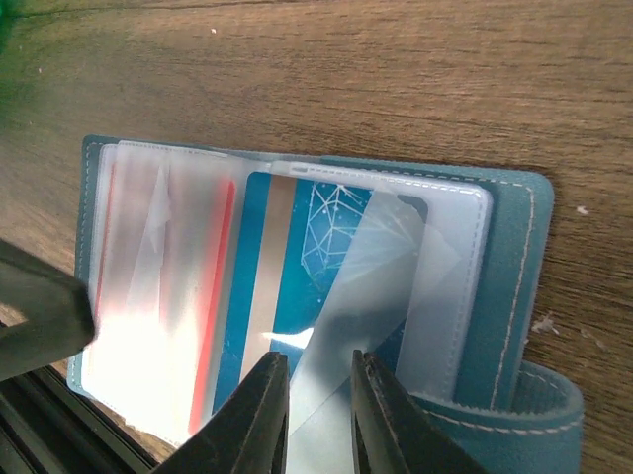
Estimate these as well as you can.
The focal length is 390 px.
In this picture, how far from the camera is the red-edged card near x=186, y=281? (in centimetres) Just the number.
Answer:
12.4
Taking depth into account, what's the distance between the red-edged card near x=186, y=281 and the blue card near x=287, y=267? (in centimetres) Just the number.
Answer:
3.9
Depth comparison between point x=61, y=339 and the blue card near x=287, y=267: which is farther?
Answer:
blue card near x=287, y=267
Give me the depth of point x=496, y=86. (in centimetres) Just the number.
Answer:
9.0
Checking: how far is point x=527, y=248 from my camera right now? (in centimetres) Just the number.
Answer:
8.2
